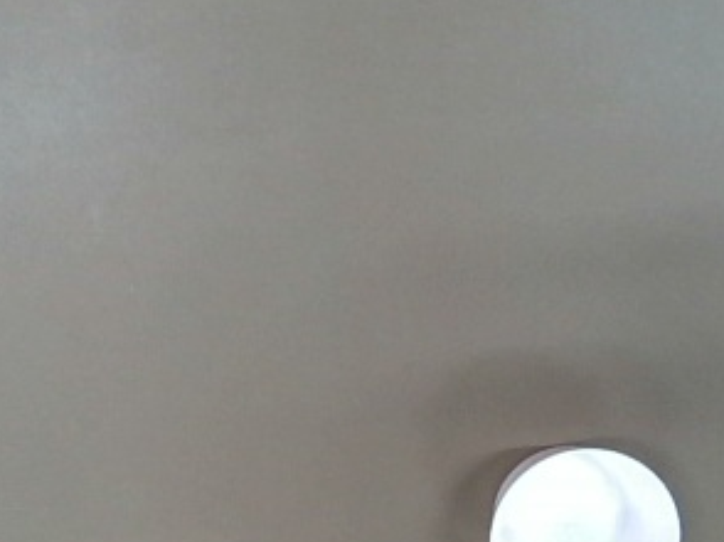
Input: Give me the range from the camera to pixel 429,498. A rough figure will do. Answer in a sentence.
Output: From the lens, pixel 429,498 is about 64 cm away.
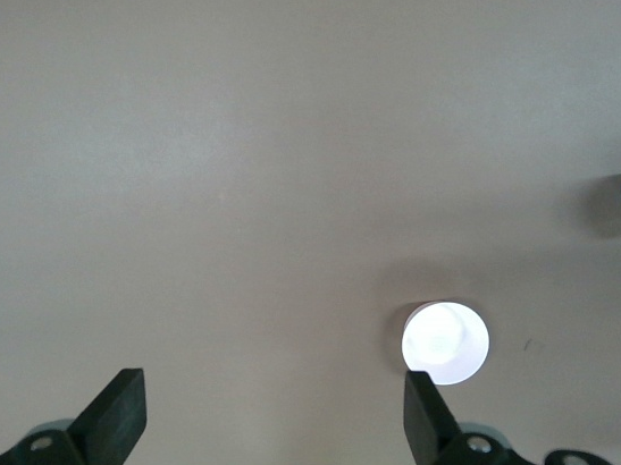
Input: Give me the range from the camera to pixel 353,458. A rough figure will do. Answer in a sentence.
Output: From the lens, pixel 353,458 is about 67 cm away.
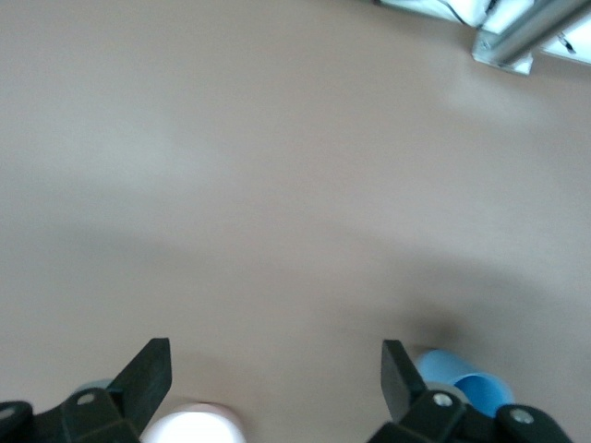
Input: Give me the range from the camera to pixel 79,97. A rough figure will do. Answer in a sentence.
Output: From the lens, pixel 79,97 is about 49 cm away.
